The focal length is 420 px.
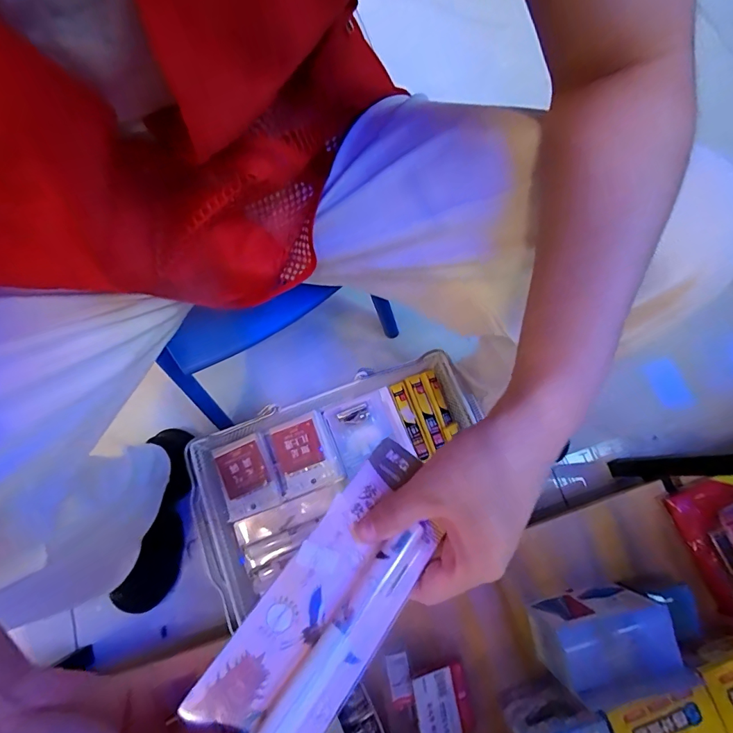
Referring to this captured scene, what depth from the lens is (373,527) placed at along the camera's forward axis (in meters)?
0.226

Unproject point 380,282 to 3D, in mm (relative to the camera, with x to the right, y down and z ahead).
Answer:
(13, -81, 403)

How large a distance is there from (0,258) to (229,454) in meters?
0.353

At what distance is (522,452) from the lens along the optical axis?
204mm

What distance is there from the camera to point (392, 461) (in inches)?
10.10

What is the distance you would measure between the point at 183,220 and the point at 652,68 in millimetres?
288

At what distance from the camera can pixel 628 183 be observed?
0.222m

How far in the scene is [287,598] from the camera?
0.712 ft

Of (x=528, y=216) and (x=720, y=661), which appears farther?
(x=720, y=661)

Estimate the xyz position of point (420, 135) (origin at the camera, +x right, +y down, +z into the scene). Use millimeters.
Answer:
(42, -180, 328)

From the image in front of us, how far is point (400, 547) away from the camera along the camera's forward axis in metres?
0.223

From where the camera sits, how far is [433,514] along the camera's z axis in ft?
0.685

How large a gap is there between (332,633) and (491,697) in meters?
0.447

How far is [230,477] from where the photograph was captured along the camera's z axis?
54.6 cm

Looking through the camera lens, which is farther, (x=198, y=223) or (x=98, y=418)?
(x=98, y=418)

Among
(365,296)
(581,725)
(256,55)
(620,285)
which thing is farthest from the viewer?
(365,296)

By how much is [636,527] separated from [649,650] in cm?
17.1

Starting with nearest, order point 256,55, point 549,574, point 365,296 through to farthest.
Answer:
point 256,55
point 549,574
point 365,296

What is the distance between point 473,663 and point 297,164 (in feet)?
1.991

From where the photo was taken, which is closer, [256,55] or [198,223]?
[256,55]

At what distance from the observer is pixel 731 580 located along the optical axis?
0.525 meters

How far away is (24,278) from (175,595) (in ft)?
1.841

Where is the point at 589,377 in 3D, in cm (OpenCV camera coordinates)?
(11.3, 0.6, 21.4)
